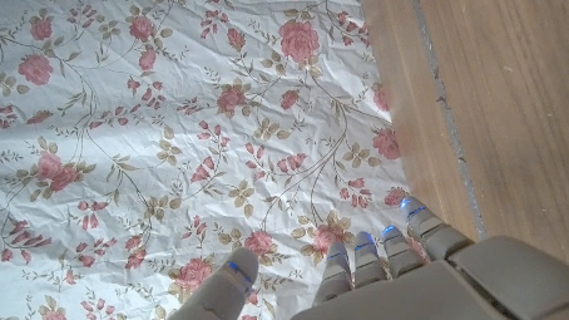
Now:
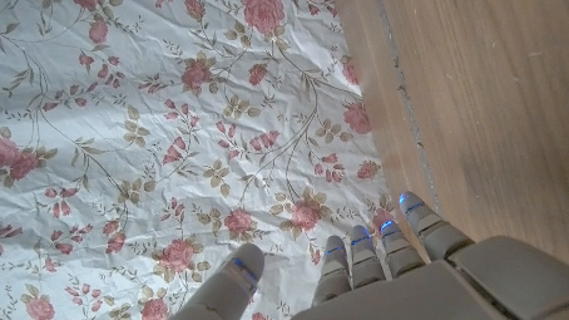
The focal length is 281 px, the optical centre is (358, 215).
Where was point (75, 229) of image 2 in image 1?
[100, 242]
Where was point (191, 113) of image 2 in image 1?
[222, 134]
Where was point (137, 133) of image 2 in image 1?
[170, 152]
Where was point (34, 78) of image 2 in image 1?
[86, 100]
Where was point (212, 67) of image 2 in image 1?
[247, 92]
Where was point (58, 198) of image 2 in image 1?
[88, 211]
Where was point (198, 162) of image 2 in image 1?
[225, 182]
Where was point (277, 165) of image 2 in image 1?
[302, 187]
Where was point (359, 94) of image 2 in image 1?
[388, 120]
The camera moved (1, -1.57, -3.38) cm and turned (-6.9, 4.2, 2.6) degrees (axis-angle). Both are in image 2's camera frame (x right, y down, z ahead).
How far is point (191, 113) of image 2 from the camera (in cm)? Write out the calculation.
Match in image 1: (222, 134)
Lens distortion: small, but non-square pixels can throw off triangulation
Depth by eye ≈ 53.6 cm
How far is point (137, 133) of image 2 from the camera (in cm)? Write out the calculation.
Match in image 1: (170, 152)
Lens distortion: small, but non-square pixels can throw off triangulation
Depth by eye ≈ 53.6 cm
